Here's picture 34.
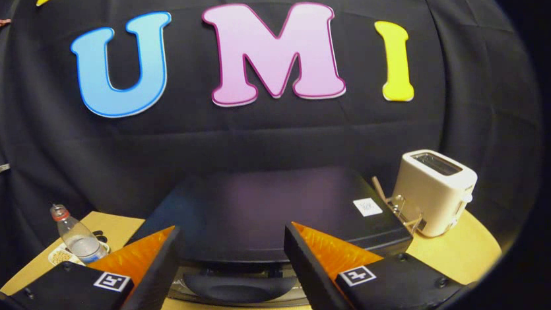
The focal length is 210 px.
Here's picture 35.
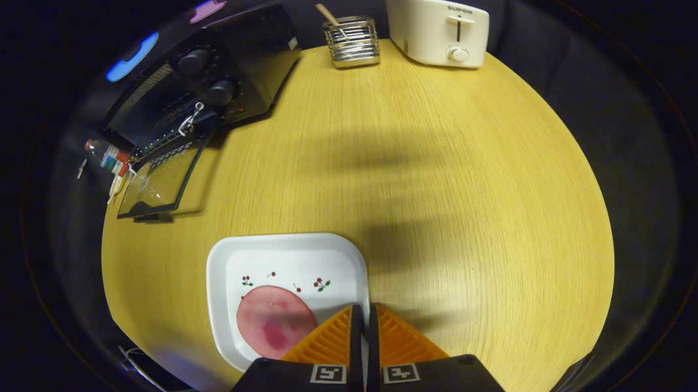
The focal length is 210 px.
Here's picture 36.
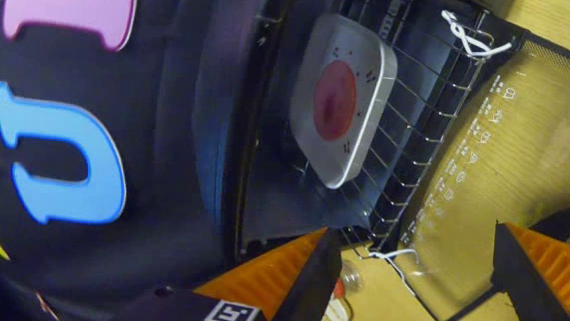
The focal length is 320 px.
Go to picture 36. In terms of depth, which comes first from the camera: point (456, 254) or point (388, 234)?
point (456, 254)
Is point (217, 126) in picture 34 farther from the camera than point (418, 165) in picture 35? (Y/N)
Y
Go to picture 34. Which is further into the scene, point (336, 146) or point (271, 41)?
point (336, 146)
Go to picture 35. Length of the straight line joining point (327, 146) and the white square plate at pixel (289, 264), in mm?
139
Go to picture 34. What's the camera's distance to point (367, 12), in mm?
465
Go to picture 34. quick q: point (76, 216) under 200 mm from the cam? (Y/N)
N
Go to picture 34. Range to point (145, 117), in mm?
462
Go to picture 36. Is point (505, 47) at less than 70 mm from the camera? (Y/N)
N
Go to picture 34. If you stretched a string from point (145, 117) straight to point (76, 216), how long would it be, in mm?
611
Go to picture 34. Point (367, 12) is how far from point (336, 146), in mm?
494
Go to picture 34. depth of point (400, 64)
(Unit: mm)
531
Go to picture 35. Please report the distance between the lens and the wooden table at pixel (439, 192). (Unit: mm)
171
